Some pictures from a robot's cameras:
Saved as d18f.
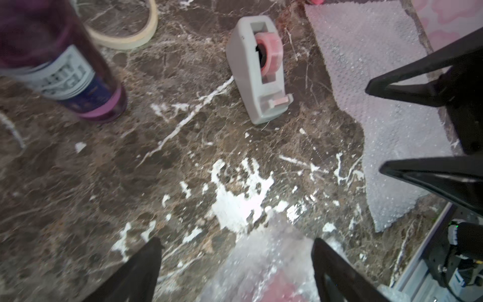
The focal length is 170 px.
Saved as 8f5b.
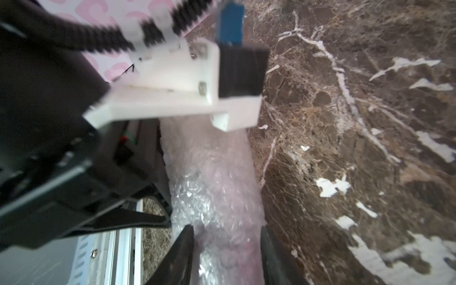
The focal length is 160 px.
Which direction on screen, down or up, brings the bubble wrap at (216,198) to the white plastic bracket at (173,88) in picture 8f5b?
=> up
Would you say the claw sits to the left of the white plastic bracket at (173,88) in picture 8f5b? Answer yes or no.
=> No
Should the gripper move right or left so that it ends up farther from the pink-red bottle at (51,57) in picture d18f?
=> right
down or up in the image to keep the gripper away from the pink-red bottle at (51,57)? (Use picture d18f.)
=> down
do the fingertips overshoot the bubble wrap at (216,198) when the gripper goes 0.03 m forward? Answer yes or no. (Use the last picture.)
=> Yes
